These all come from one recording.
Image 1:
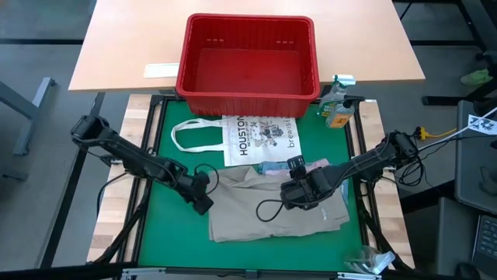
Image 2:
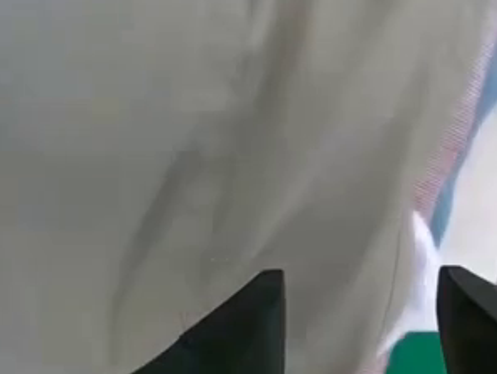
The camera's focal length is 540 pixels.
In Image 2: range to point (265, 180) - 21.7 centimetres
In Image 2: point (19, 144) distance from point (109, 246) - 4.8 centimetres
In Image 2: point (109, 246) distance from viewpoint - 21.4 centimetres
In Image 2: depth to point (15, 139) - 19.5 centimetres
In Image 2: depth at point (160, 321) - 22.9 centimetres
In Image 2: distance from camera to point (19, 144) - 19.6 centimetres
